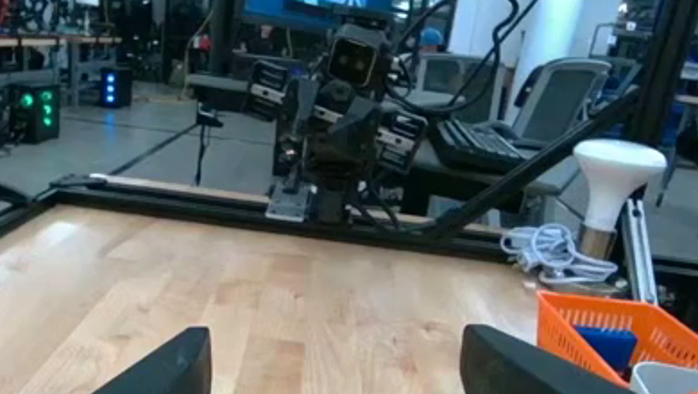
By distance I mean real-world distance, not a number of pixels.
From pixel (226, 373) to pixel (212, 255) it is 246 millimetres.
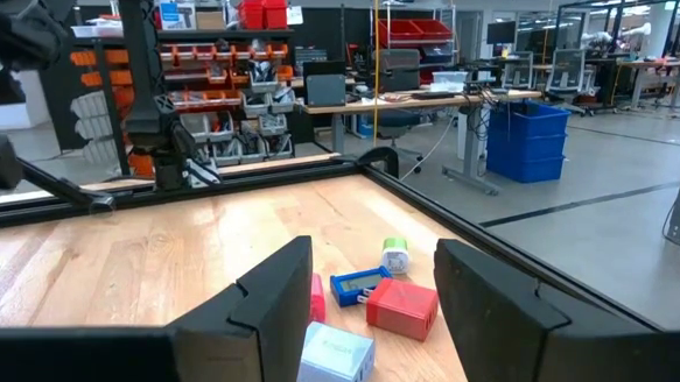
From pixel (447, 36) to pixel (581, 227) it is 2864 millimetres.
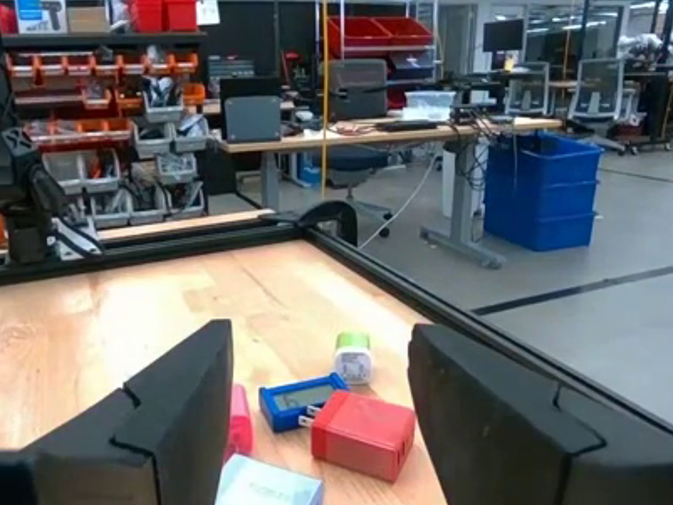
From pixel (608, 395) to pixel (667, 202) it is 4248 millimetres.
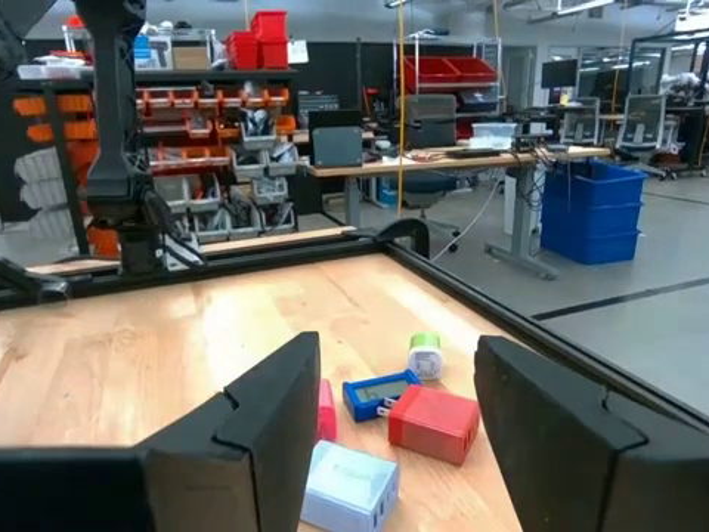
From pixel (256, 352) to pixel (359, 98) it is 4435 millimetres.
